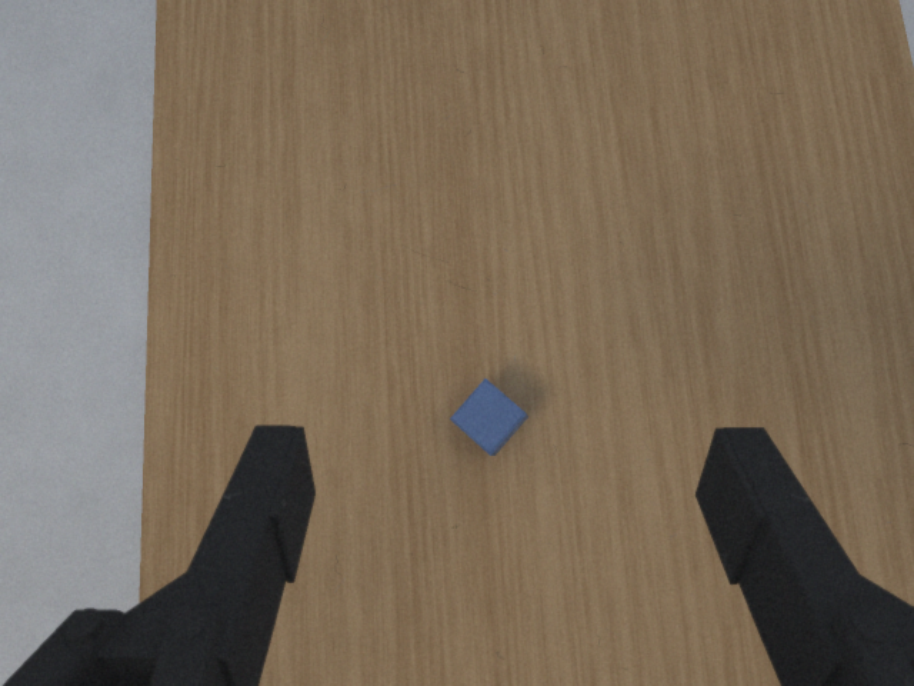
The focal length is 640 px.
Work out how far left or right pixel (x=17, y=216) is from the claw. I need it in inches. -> 11.1 inches left.
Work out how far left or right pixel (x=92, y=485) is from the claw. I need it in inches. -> 8.4 inches left.
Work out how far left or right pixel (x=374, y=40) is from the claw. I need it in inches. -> 2.4 inches left.
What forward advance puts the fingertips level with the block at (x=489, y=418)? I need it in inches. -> 5.3 inches.
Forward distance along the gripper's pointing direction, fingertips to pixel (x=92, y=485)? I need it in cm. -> 15.2 centimetres.
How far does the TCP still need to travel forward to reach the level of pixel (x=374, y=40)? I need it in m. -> 0.316 metres.
